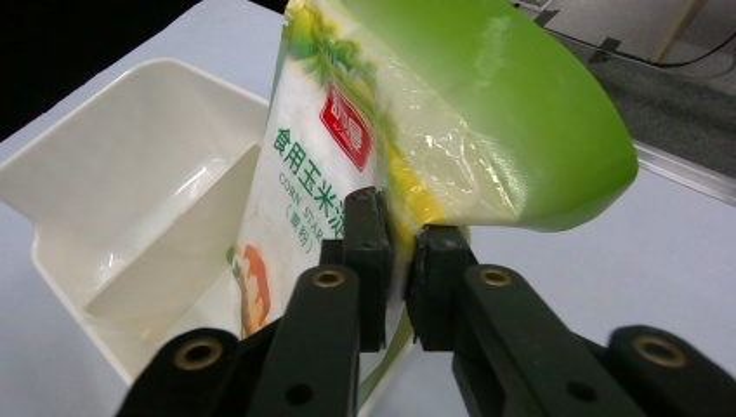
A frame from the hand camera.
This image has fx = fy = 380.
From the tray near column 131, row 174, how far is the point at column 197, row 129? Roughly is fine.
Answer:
approx. 5 cm
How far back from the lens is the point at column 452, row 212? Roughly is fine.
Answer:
approx. 9 cm
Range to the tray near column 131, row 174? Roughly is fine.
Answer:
approx. 26 cm
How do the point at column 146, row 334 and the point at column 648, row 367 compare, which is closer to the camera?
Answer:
the point at column 648, row 367
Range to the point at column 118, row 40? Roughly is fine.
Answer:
approx. 92 cm
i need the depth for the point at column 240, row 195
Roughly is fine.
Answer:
approx. 23 cm
